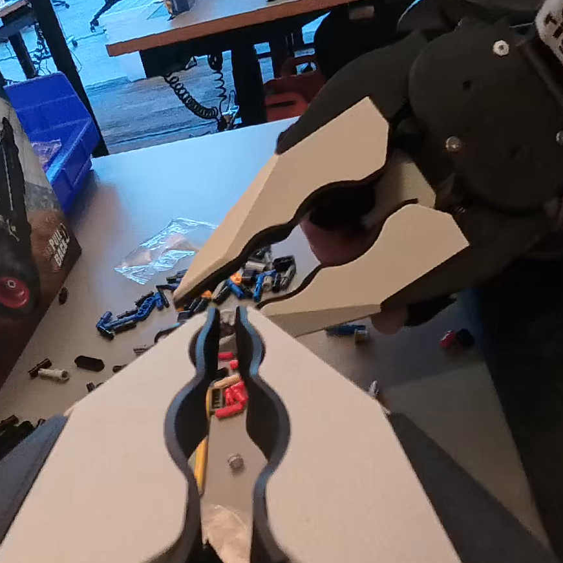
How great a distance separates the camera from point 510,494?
219mm

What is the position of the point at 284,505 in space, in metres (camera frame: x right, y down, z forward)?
(0.000, 0.033, 0.073)

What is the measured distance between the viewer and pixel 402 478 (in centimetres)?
8.0

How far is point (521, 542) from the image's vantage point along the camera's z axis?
70mm

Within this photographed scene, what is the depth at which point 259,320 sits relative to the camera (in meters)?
0.126

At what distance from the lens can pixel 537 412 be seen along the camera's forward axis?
23.4cm

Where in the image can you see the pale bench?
[167,179]

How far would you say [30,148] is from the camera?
0.417 m

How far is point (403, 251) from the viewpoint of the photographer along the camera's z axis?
19.8 centimetres

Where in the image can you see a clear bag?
(163, 249)

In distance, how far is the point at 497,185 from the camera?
205 mm

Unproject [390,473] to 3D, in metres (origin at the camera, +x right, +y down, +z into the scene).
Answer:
(0.017, 0.031, 0.081)
